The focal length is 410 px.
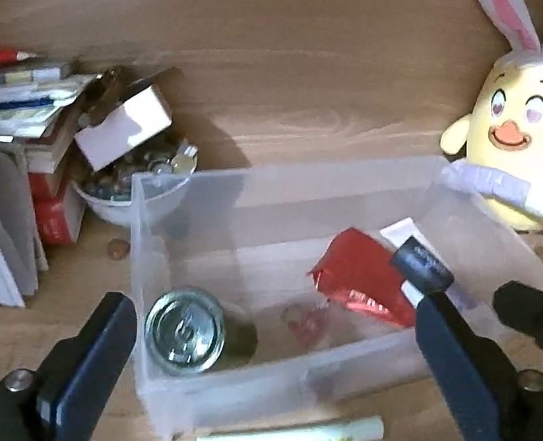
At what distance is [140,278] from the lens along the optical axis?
20.2cm

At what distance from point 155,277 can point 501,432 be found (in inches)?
9.08

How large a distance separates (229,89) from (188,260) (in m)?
0.16

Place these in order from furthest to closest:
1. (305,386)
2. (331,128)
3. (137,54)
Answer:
(331,128)
(137,54)
(305,386)

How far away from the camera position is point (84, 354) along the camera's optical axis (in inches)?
3.31

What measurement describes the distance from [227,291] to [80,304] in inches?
4.40

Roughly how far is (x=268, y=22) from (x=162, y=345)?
0.28m

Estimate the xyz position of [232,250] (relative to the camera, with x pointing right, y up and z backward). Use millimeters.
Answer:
(-32, -25, -331)

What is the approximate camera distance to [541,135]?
0.29 meters

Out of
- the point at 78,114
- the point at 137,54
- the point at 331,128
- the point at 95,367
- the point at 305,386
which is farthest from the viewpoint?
the point at 331,128

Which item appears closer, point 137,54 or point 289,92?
point 137,54

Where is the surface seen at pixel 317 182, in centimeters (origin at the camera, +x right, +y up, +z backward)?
(3.6, 2.9, -31.0)

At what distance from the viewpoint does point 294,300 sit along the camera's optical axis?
29.6 cm

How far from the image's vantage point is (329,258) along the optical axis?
0.961 feet

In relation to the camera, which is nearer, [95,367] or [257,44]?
[95,367]

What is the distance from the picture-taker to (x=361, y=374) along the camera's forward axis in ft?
0.69

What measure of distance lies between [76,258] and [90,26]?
197 millimetres

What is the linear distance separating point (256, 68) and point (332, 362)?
0.878 feet

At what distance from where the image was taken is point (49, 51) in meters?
0.29

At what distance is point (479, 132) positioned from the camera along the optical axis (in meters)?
0.36

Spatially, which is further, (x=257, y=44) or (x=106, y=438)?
(x=257, y=44)

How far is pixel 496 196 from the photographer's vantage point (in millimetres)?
320

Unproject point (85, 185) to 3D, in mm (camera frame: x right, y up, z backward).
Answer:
(-147, 26, -296)
